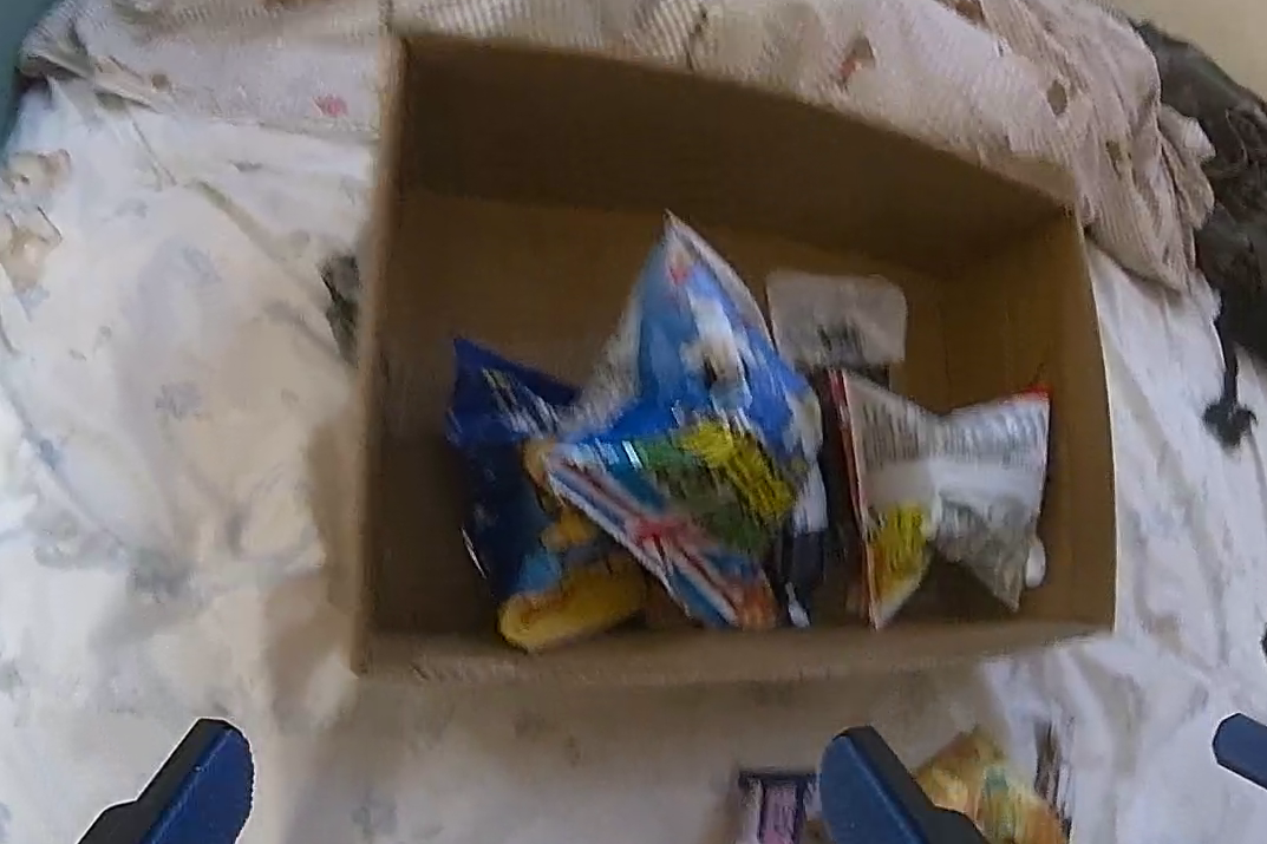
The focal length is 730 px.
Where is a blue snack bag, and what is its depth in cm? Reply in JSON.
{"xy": [690, 440], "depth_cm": 19.6}
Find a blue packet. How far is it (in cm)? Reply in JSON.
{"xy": [559, 578], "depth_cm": 21.8}
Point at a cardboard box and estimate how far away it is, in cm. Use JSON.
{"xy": [531, 174], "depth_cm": 25.6}
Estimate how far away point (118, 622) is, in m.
0.23
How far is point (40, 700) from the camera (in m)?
0.22
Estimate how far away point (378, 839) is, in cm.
21.9
